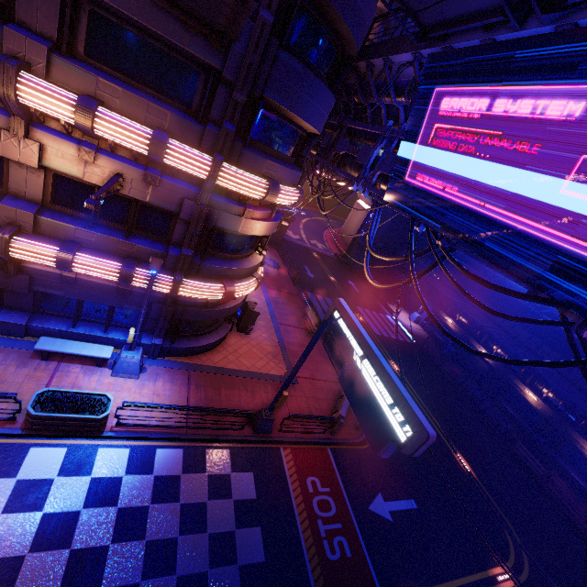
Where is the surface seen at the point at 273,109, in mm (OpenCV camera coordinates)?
(-690, -6432, 10266)

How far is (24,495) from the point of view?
817cm

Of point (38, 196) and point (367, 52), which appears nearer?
point (38, 196)

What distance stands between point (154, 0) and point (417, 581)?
20332 millimetres

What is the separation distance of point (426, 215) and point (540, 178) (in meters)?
3.18

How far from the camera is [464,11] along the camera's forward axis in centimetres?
753

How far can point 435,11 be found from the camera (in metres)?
8.18

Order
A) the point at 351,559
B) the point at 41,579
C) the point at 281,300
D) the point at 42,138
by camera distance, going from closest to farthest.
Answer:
the point at 41,579, the point at 42,138, the point at 351,559, the point at 281,300

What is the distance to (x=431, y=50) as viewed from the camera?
29.9 ft

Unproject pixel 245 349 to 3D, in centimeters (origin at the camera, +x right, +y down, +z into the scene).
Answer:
(-282, 330, 1719)

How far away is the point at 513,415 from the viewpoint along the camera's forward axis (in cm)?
2497

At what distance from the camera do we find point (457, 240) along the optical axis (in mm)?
7879

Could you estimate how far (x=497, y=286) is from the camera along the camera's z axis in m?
7.07

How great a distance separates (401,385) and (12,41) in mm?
12991

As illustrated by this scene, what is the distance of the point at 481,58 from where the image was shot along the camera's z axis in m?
7.14

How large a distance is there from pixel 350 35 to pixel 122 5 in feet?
22.8

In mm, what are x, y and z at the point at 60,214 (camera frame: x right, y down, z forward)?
(-8046, -2735, 10117)

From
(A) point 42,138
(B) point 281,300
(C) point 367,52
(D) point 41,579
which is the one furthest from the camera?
(B) point 281,300

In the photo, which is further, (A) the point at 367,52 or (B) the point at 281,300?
(B) the point at 281,300

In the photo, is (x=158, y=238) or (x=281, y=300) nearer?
(x=158, y=238)

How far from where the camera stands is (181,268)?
11.6 m

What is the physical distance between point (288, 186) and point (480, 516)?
18.8 metres

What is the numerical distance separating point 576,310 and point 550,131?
350 cm
